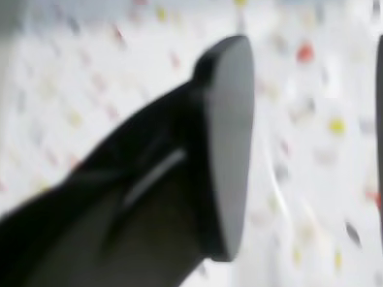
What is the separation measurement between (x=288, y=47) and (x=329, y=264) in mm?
128

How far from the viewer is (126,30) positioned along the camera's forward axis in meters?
0.373

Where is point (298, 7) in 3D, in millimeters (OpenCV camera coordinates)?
(64, -82, 310)

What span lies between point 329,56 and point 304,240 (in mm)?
105

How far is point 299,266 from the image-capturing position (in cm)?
28.2

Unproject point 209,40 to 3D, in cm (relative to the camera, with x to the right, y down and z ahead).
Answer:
(1.2, -6.5, 33.8)

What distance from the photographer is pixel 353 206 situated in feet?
0.887

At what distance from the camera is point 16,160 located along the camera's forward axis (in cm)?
39.6

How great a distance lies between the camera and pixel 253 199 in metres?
0.305

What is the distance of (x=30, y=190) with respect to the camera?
385 millimetres

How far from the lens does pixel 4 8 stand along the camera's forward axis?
43.2 centimetres

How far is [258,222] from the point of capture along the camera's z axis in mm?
300

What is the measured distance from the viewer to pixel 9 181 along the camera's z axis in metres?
0.396

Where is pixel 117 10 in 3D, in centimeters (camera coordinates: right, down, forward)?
(-4.8, -9.1, 38.0)
